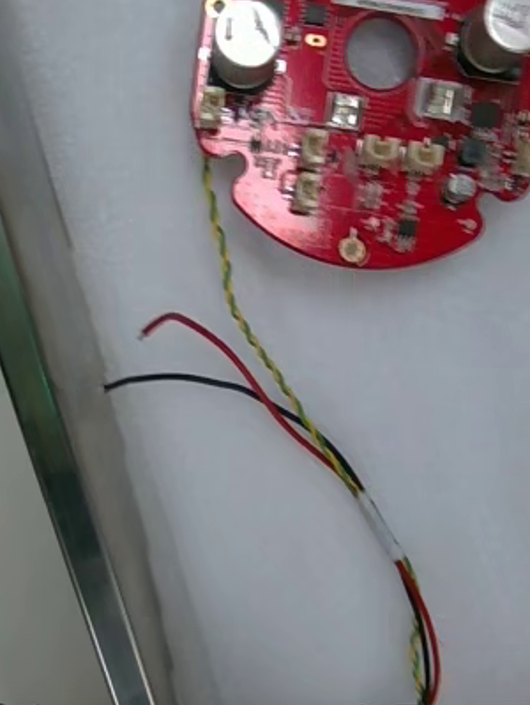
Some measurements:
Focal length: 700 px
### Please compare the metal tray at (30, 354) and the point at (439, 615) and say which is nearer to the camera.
the metal tray at (30, 354)

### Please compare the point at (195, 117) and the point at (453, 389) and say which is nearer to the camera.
the point at (195, 117)

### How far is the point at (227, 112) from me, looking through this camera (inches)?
about 7.0 in

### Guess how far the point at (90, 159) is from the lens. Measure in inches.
about 7.4 in

